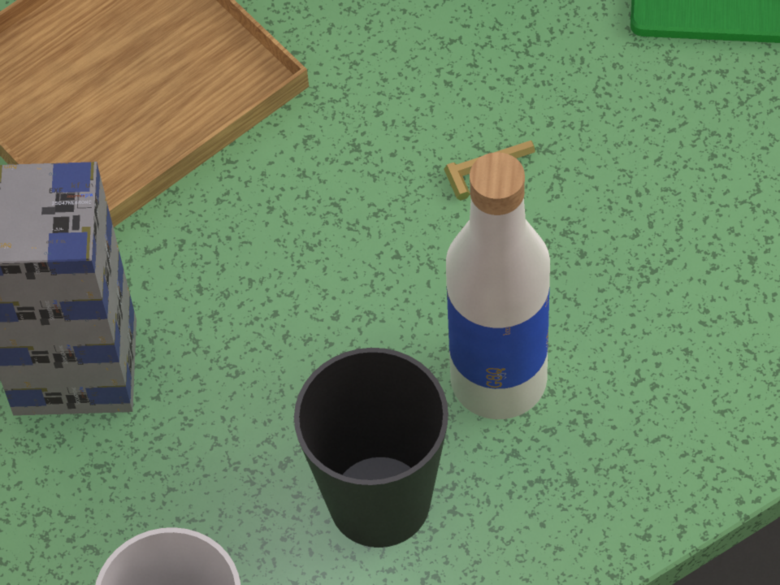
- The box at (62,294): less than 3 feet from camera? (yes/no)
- No.
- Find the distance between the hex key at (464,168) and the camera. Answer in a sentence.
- I'd say 5.5 feet.
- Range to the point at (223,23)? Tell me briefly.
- Roughly 5.8 feet from the viewpoint.
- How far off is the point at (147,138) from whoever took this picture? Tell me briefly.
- About 5.6 feet from the camera.
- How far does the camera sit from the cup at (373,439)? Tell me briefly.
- Estimated at 5.2 feet.
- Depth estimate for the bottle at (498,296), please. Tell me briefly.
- Estimated at 4.8 feet.
